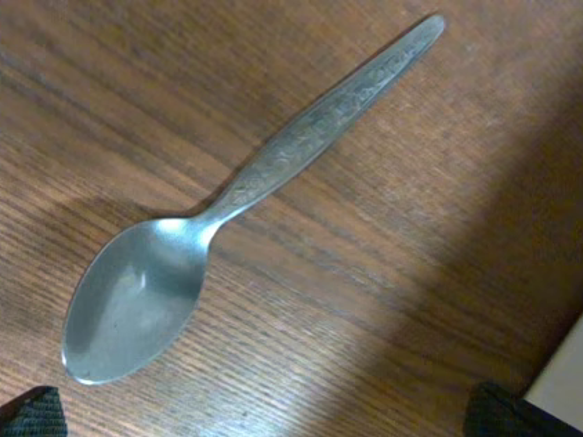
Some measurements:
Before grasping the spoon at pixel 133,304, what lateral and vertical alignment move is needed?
left 3.4 cm, up 0.9 cm
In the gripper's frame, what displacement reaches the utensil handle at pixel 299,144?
right 0.9 cm, up 4.4 cm, forward 5.2 cm
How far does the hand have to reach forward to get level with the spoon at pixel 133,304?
2.6 cm
